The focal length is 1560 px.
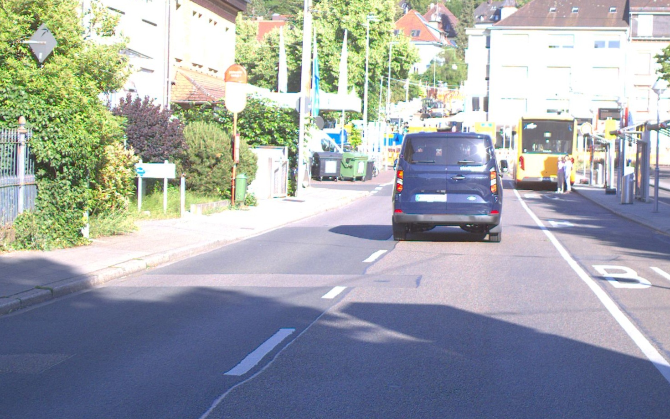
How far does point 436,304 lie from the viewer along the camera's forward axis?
16.7 meters

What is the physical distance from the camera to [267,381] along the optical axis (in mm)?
10767

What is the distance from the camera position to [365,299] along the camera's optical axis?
56.1 feet

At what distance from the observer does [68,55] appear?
22.9 meters

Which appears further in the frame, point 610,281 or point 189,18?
point 189,18

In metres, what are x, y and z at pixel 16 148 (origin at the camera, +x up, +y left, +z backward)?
(0.86, 4.55, -22.34)

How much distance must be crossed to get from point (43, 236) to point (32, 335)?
7.98 meters

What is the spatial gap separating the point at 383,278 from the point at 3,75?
6388 mm

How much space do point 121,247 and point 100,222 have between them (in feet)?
3.09

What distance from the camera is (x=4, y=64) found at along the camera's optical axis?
73.0 ft

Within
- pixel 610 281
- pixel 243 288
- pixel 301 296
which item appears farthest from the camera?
pixel 610 281

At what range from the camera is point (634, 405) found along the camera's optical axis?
9998 millimetres

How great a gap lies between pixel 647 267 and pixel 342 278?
17.3 feet

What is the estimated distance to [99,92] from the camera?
2314 cm

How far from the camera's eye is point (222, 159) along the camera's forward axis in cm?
3936

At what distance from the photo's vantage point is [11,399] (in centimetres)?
1008

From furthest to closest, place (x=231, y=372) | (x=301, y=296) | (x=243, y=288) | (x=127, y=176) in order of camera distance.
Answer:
(x=127, y=176) > (x=243, y=288) > (x=301, y=296) > (x=231, y=372)

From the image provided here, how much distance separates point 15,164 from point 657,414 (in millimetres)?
14598

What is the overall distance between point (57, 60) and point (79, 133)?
1.11 m

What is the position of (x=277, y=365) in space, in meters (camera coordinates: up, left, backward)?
(-1.15, 0.43, -11.60)

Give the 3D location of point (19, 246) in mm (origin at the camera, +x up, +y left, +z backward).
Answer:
(-484, 4179, -20769)

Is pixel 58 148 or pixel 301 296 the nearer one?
pixel 301 296

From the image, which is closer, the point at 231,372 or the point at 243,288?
the point at 231,372
